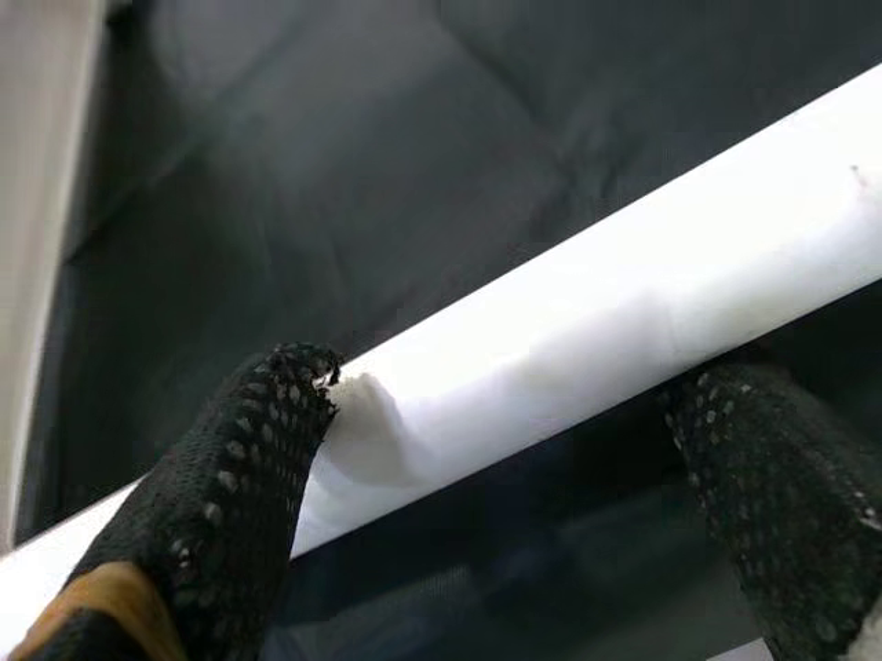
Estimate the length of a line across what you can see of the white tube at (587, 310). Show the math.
Physical size ≈ 2.6 cm
Edges: (554, 250), (634, 394)
Size in pixels = sqrt((634 - 554)^2 + (394 - 250)^2) = 165 px
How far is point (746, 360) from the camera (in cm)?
8.0
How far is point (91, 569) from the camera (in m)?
0.054
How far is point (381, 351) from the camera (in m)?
0.101
